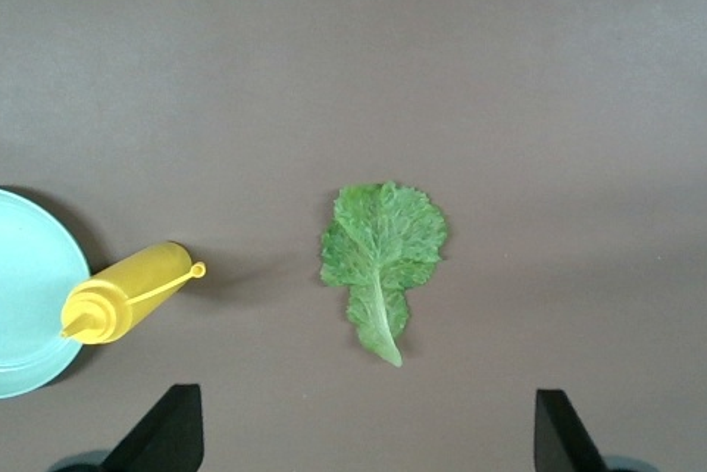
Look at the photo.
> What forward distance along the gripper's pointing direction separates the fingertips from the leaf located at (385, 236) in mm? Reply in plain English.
369 mm more.
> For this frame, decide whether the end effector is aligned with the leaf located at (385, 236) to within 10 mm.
no
